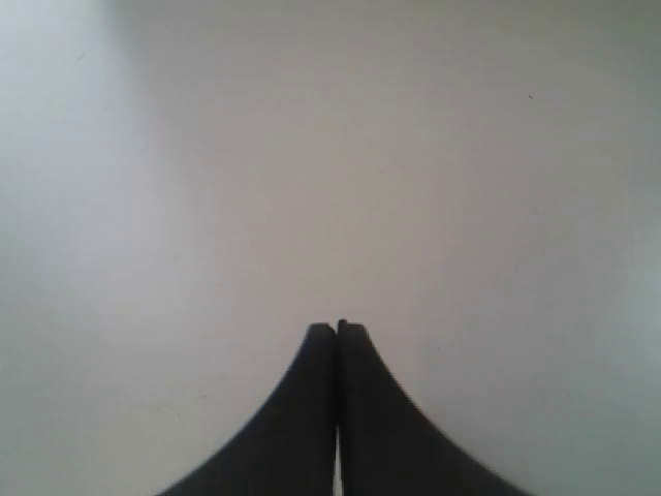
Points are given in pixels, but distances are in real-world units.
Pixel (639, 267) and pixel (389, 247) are 13.2 centimeters apart.
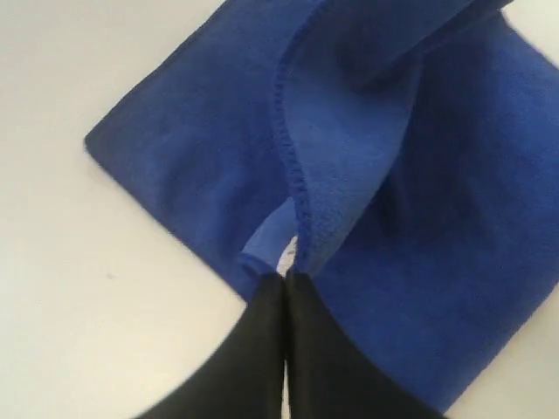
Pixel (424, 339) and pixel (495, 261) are 7.1 centimeters apart.
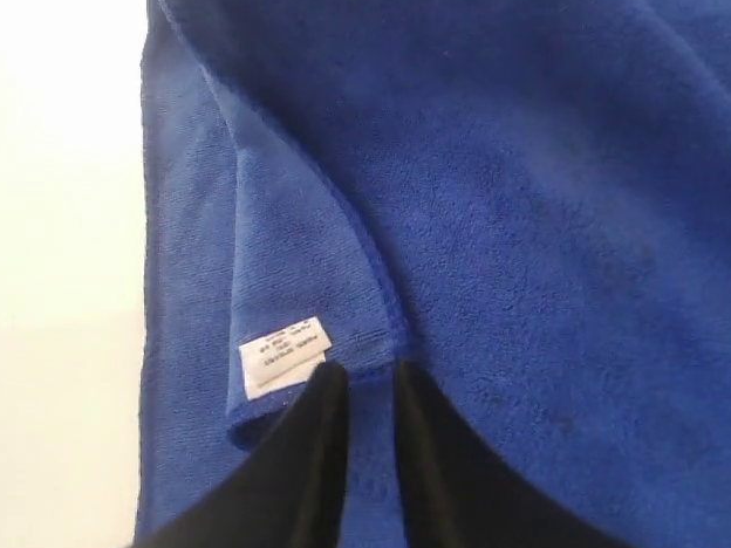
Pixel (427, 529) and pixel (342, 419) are 3.1 centimeters apart.
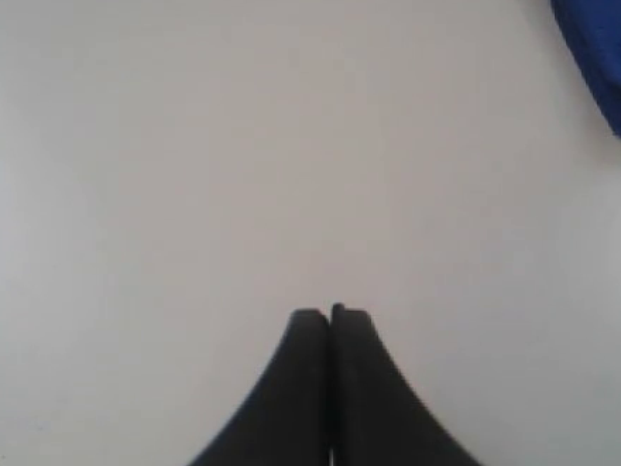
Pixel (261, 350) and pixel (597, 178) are 15.4 centimeters apart.
